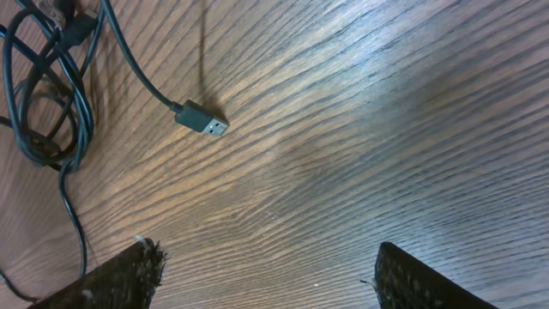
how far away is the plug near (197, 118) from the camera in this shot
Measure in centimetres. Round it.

17 centimetres

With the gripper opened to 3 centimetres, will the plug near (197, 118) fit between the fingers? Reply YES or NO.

YES

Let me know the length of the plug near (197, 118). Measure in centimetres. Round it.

3 centimetres

